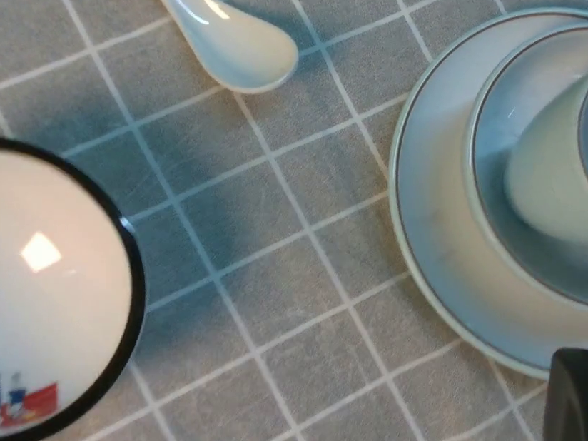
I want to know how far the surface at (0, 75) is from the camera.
About 11.4 inches from the camera.
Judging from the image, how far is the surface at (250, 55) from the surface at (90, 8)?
approx 2.9 inches
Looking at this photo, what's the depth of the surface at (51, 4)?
Maybe 11.7 inches.
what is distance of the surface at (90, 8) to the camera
Maybe 11.7 inches.
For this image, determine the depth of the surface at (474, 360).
11.6 inches or so.
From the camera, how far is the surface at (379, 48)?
Maybe 12.3 inches.
